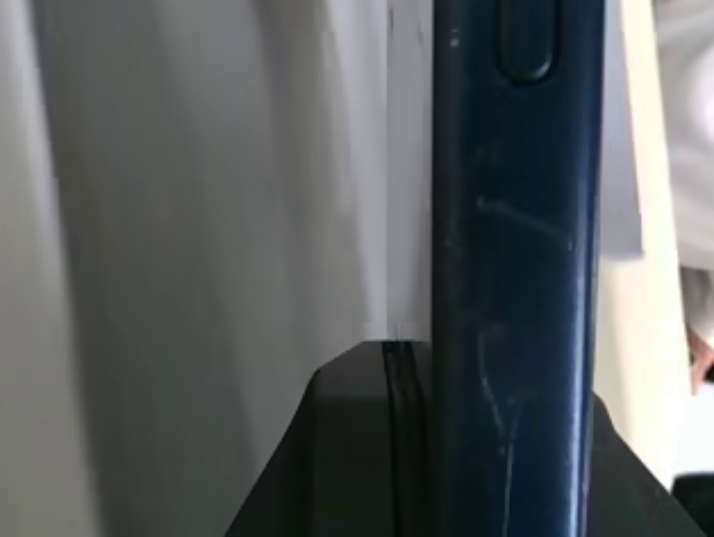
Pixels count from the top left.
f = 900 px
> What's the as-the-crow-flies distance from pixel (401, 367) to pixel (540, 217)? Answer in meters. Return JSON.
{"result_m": 0.029}
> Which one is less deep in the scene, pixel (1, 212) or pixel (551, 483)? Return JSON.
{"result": "pixel (551, 483)"}
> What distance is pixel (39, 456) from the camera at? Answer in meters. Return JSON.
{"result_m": 0.076}
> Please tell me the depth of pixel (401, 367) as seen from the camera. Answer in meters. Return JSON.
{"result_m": 0.083}
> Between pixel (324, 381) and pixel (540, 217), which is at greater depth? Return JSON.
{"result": "pixel (324, 381)"}
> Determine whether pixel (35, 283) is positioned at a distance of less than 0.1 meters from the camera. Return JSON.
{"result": true}
